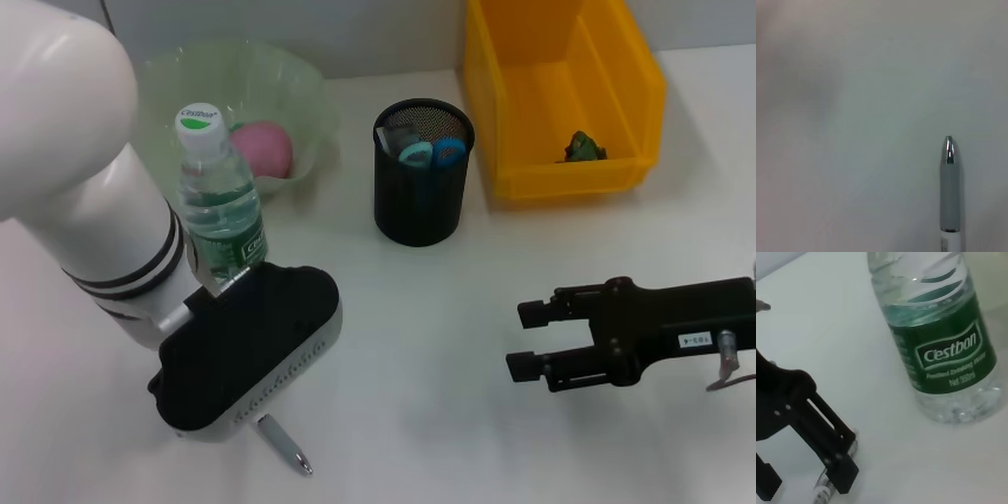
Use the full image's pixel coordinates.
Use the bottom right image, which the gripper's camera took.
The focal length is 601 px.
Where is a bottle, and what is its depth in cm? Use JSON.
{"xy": [937, 332], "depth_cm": 36.4}
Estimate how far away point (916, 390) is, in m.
0.41
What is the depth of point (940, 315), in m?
0.36
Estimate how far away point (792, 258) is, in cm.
88.8
